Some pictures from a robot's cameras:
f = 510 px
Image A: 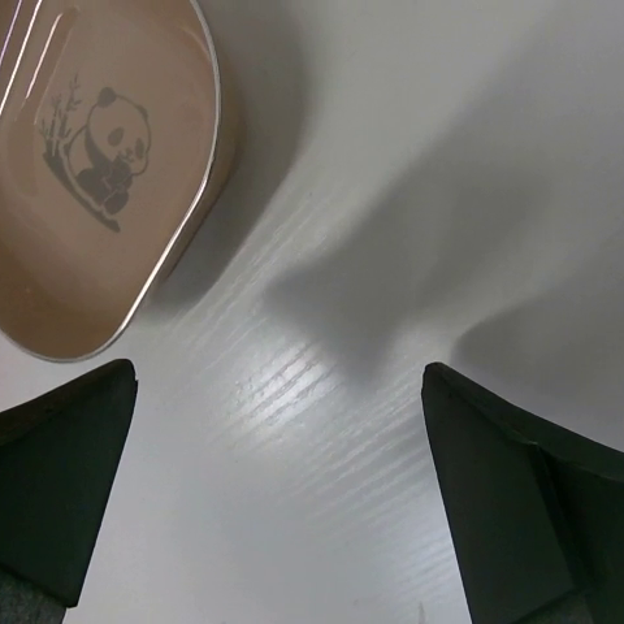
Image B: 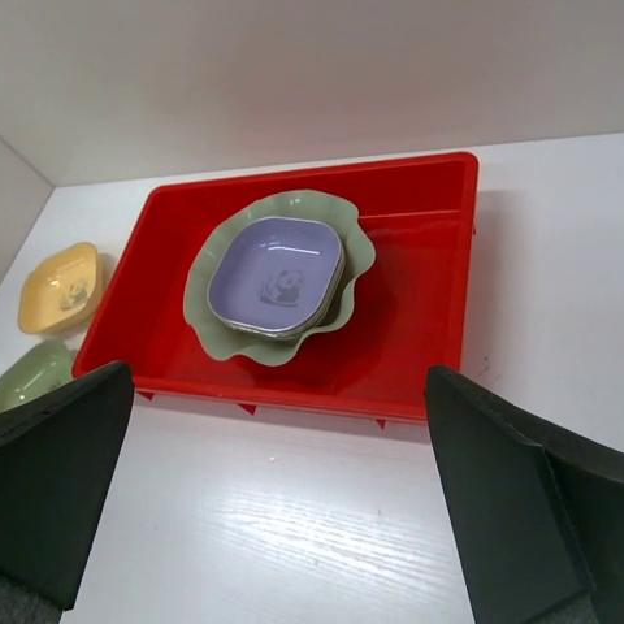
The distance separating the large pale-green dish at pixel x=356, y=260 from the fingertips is 40.3cm.
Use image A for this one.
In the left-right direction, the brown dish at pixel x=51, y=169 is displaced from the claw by 9.9cm left.
